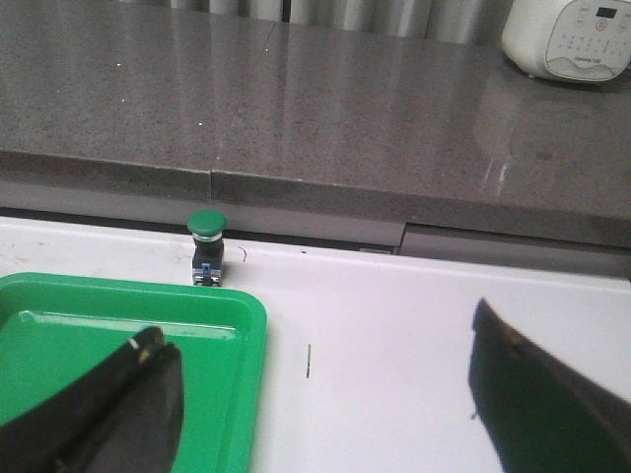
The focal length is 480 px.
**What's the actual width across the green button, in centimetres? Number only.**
3.6

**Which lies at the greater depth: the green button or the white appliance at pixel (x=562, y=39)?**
white appliance

